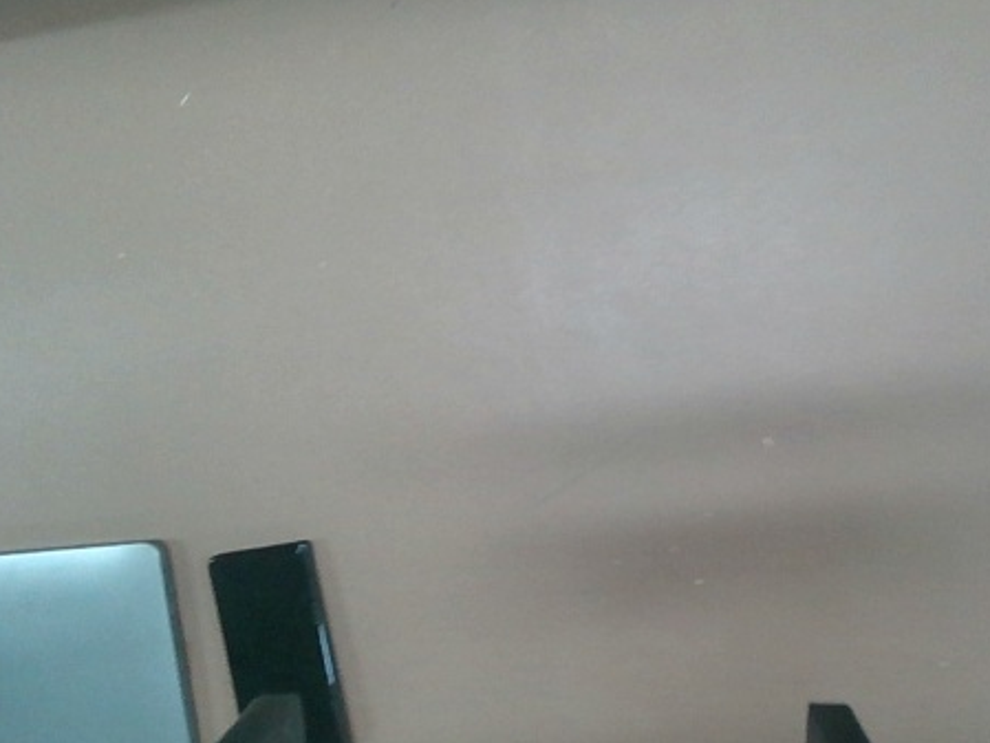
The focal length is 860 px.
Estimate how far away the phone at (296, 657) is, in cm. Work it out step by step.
Real size ≈ 7.5 cm
Edges: (230, 672), (334, 650)
Size in the image = √((334 - 230)² + (672 - 650)²) = 106 px
Distance = focal length × real size / size in the image = 860 × 7.5 / 106 = 60.8 cm
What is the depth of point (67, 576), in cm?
57.8
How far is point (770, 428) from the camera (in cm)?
53.5
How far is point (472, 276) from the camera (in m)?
0.543
